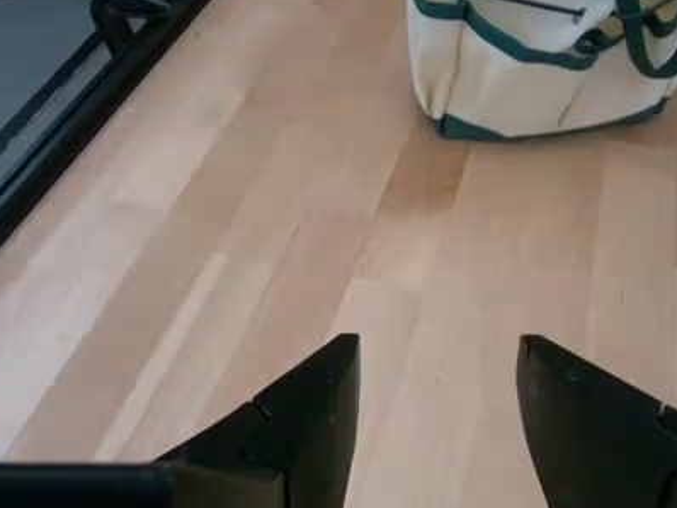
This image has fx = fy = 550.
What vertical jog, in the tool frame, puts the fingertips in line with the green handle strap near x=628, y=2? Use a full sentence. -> Looking through the wrist camera, the vertical separation between the gripper's forward line and the green handle strap near x=628, y=2 is 86 mm up.
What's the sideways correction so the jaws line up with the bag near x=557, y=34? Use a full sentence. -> Compared with the fingertips, the bag near x=557, y=34 sits off to the side by 86 mm to the right.
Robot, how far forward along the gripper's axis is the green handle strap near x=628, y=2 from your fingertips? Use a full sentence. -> The approach depth from the fingertips to the green handle strap near x=628, y=2 is about 221 mm.
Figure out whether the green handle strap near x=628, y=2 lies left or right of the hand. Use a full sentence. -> Relative to the end effector, the green handle strap near x=628, y=2 falls on the right.
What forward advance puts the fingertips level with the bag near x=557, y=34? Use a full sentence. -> Projected onto the approach axis, the distance from the fingertips to the bag near x=557, y=34 comes to 239 mm.
